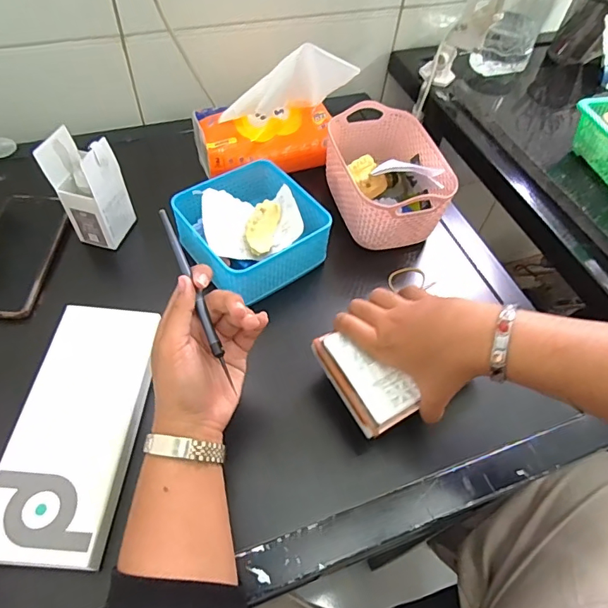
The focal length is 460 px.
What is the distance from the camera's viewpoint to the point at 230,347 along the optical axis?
1.217 ft

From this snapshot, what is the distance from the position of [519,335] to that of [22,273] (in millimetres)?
565

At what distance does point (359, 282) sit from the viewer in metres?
0.57

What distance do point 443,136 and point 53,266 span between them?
21.14 inches

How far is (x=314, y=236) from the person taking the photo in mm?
487

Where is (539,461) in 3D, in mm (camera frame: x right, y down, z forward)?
(211, 141, 412)

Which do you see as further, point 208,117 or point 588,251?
point 208,117

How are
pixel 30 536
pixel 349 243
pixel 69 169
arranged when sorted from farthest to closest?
pixel 349 243 > pixel 69 169 > pixel 30 536

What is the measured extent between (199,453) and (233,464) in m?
0.12

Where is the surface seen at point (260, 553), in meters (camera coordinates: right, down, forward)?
(-0.034, 0.194, 0.358)

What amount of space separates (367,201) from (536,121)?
19.46 inches

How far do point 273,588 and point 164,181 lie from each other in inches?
25.35

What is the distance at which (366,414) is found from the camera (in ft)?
1.24

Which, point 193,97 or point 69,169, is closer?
point 69,169

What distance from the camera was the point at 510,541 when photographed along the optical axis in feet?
1.82

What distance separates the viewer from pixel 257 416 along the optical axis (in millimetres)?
488

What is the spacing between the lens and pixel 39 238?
59.2 centimetres

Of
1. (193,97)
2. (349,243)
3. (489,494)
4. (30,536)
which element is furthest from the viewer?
(193,97)

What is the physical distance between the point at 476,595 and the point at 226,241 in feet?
1.63

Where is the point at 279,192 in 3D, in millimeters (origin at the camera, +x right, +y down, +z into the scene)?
(-28, -124, 513)

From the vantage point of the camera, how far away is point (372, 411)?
1.233 feet

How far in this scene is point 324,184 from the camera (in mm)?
587

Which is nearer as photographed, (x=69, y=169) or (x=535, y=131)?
(x=69, y=169)
